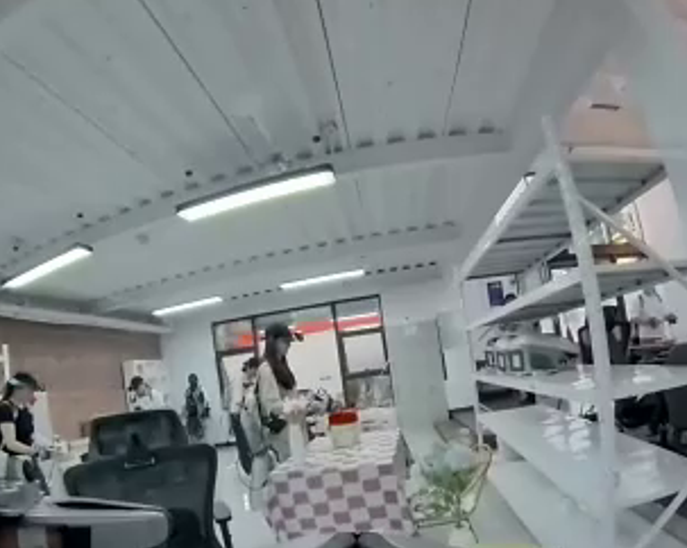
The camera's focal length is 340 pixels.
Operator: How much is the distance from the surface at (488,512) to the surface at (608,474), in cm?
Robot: Roughly 161.4 centimeters.
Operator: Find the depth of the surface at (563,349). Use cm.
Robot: Maybe 177.2 centimeters.
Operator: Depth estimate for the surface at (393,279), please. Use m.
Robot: Roughly 4.946 meters.
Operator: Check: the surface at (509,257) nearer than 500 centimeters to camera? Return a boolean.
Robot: true
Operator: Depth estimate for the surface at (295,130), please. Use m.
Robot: Somewhere near 2.434 meters.
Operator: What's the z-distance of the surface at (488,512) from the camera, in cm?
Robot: The camera is 196.5 centimeters from the surface at (488,512).
